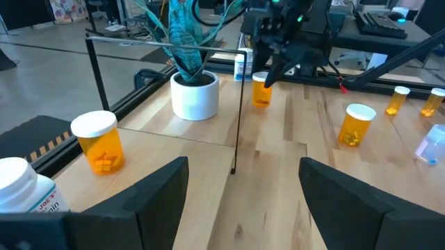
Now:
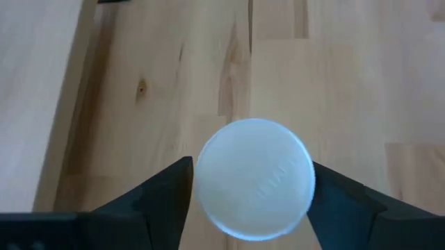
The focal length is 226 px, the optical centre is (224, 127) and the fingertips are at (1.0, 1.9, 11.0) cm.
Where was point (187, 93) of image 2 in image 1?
[270, 242]
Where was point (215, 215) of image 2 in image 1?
out of view
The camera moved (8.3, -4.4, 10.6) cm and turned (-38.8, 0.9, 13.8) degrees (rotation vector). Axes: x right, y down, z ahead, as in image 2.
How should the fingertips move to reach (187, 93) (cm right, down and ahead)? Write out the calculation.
Match in image 1: (270, 242)
Lens distortion: small
With the camera's turn undone = (270, 242) rotated by (38.8, -0.9, -13.8) degrees = (269, 68)
Shift in x = 269 - 187 = 82 px
Pixels from centre = 269 - 224 = 45 px
Depth = (focal length · move right - pixels from centre · move ahead) / shift = (226 · 8.3 - 45 · 10.6) / 82 = (1875.8 - 477) / 82 = 1398.8 / 82 = 17.1 cm
Right of the camera = (x - centre x) · depth / focal length = (187 - 224) · 17.1 / 226 = -2.8 cm
Down from the camera = (y - centre y) · depth / focal length = (93 - 127) · 17.1 / 226 = -2.6 cm
Offset = (right, down, depth) - fingertips = (-2.8, -2.6, 17.1) - (1.0, 1.9, 11.0) = (-3.8, -4.5, 6.1) cm
Is that point where the fingertips would close? no
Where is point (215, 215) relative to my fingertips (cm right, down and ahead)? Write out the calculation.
Match in image 1: out of view, so can't triangulate
Estimated depth ≈ 9.5 cm
Right of the camera = (x - centre x) · depth / focal length = (215 - 224) · 9.5 / 226 = -0.4 cm
Down from the camera = (y - centre y) · depth / focal length = (215 - 127) · 9.5 / 226 = 3.7 cm
Offset = (right, down, depth) - fingertips = (-0.4, 3.7, 9.5) - (1.0, 1.9, 11.0) = (-1.4, 1.8, -1.5) cm
Is that point where the fingertips would close? maybe
